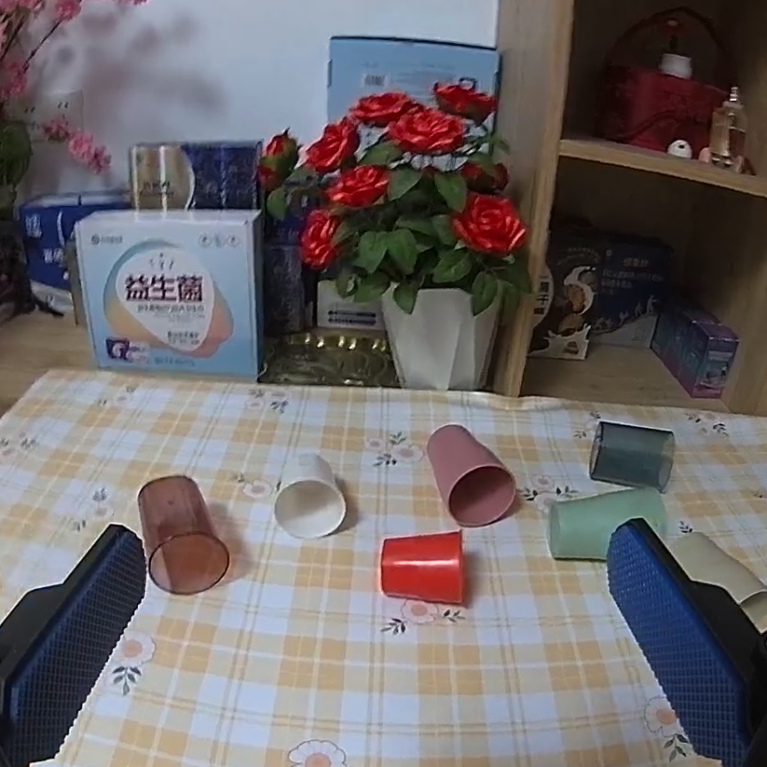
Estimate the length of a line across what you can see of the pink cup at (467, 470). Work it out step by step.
Real span ~ 11.3 cm
Endpoints: (444, 427), (495, 521)
Span in the image = sqrt((495 - 444)**2 + (521 - 427)**2) = 107 px
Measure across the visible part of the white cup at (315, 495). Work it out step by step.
Real span ~ 6.1 cm
Endpoints: (277, 495), (343, 495)
Span in the image = 343 - 277 = 66 px
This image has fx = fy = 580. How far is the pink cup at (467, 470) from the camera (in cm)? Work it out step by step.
Distance = focal length * real span / span in the image = 580 * 11.3 / 107 = 61.3 cm
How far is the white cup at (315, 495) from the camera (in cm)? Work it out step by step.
Distance = focal length * real span / span in the image = 580 * 6.1 / 66 = 53.6 cm
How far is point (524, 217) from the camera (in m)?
0.68
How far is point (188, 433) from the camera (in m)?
0.67
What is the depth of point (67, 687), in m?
0.07
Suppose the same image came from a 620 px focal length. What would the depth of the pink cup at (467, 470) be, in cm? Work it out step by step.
Distance = focal length * real span / span in the image = 620 * 11.3 / 107 = 65.5 cm
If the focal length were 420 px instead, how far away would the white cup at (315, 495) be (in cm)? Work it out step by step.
Distance = focal length * real span / span in the image = 420 * 6.1 / 66 = 38.8 cm
